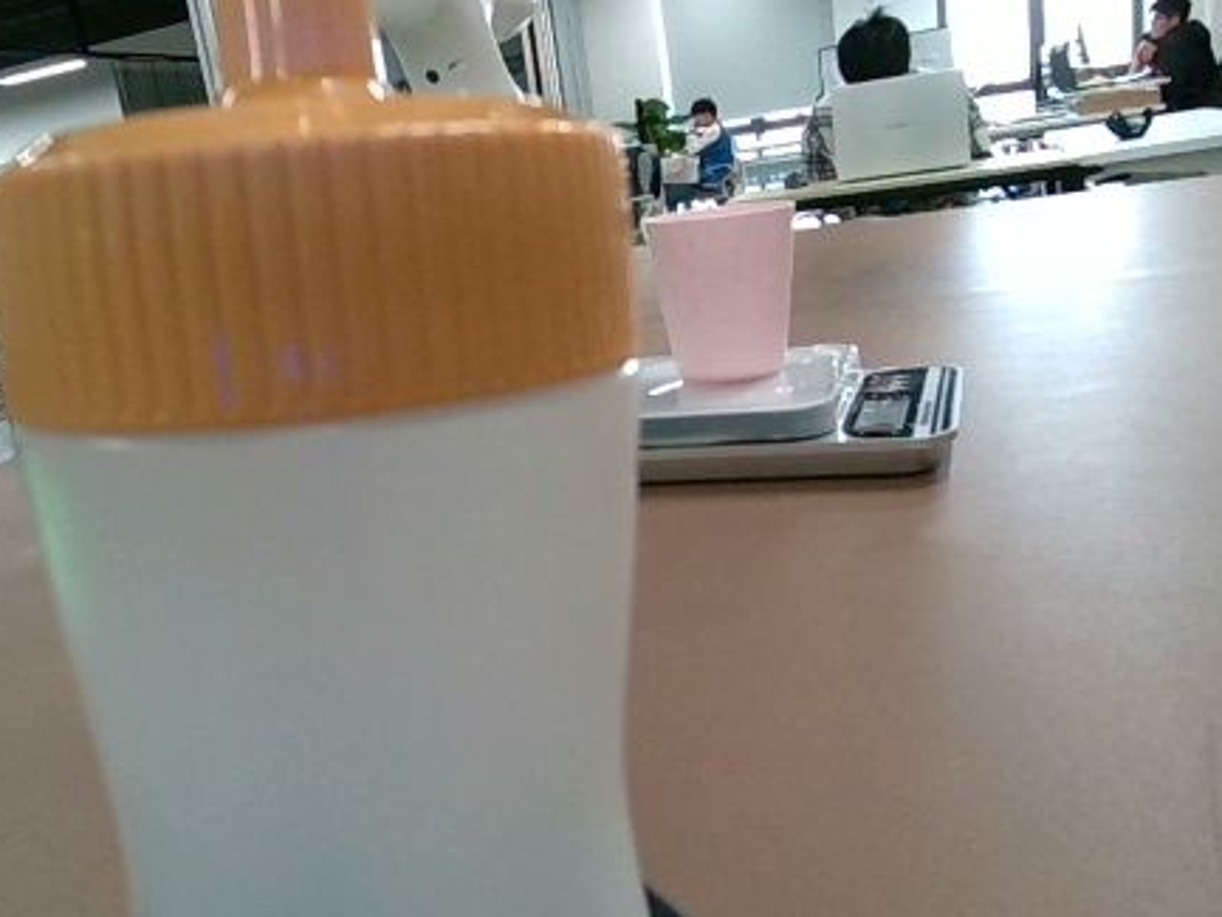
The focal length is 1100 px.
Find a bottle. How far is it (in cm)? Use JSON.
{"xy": [314, 314], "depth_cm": 7.2}
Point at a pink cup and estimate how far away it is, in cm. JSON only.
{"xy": [723, 258], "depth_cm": 52.5}
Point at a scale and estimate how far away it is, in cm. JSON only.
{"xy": [828, 418], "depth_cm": 50.0}
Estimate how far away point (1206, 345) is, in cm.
63.5
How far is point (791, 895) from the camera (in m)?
0.234
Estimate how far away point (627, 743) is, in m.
0.306
